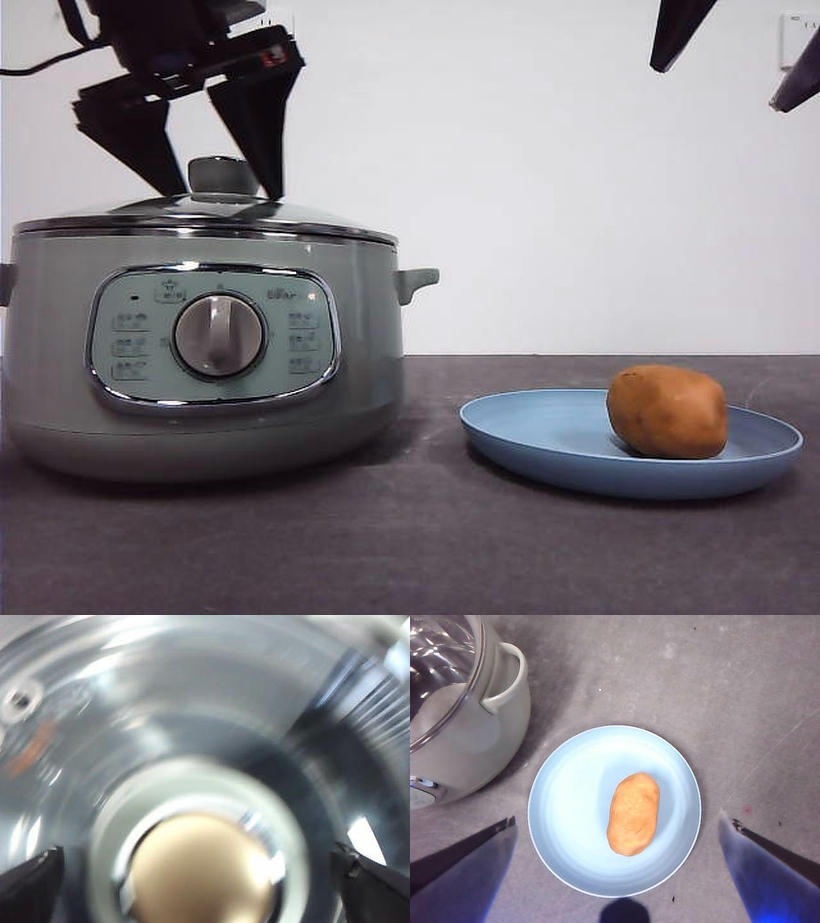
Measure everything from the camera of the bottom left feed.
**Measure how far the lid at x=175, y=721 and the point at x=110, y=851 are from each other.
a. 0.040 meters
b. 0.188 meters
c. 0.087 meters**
c

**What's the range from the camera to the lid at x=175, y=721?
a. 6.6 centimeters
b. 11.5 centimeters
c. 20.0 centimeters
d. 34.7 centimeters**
c

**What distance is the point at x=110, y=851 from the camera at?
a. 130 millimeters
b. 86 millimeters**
a

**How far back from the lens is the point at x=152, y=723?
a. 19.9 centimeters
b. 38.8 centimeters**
a

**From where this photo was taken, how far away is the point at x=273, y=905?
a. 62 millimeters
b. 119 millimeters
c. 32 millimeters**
b

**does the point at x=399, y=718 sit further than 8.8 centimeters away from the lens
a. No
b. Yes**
b

